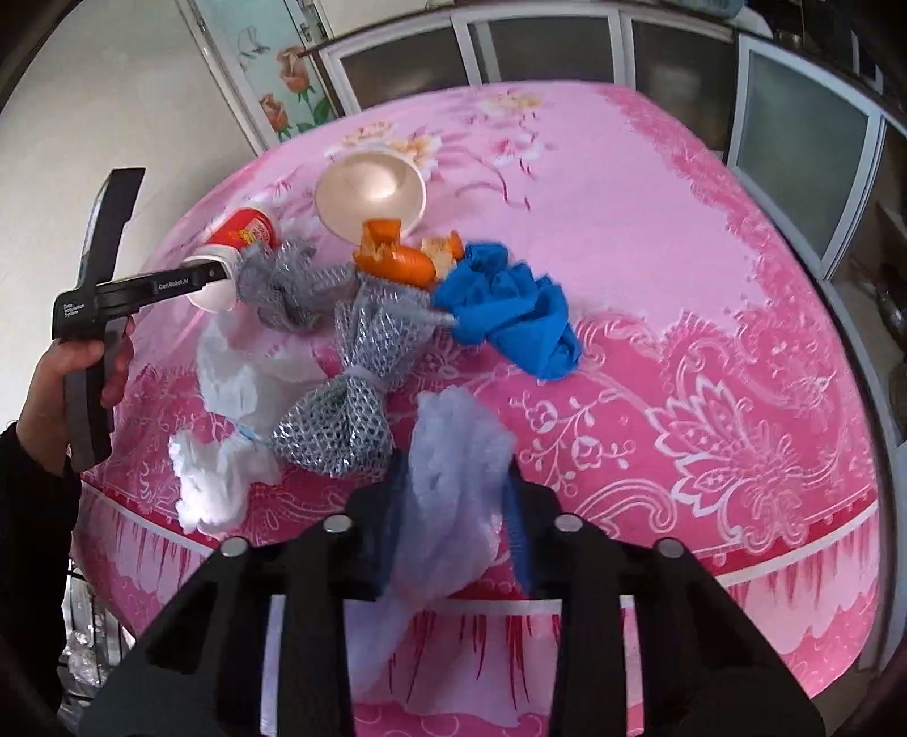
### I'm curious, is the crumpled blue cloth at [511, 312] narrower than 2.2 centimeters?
no

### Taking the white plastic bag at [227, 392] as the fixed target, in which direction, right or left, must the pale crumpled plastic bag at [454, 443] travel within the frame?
left

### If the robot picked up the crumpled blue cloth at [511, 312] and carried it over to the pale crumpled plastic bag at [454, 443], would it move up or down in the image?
down

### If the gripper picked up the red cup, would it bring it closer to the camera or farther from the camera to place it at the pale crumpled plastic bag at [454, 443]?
closer

